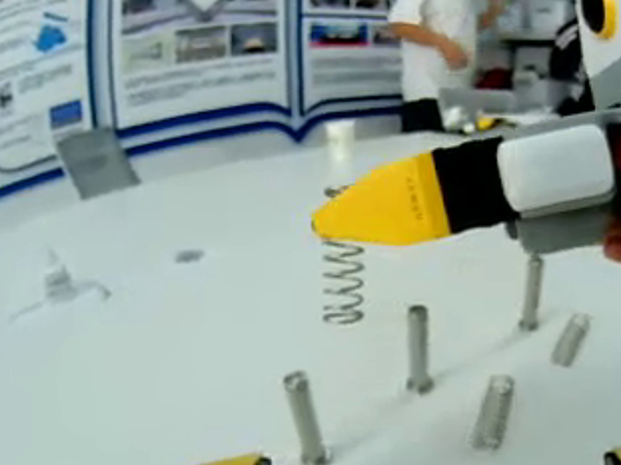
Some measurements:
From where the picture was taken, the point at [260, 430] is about 0.23 meters away.
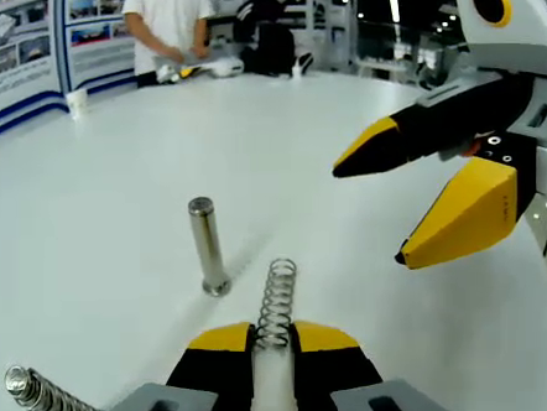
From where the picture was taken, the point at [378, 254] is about 0.17 meters away.
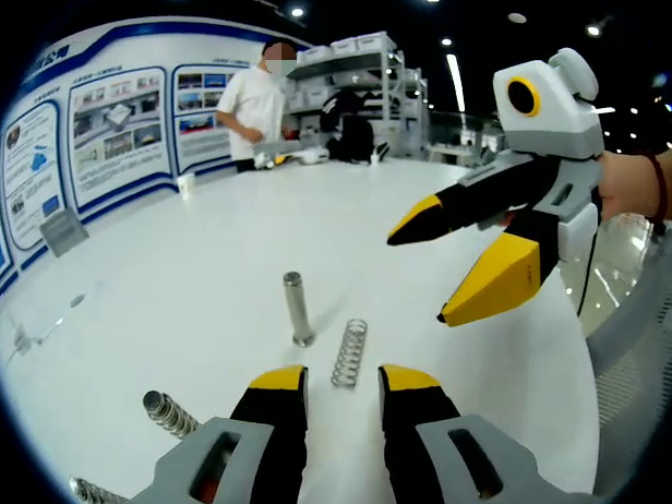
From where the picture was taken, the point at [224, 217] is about 0.44 meters away.
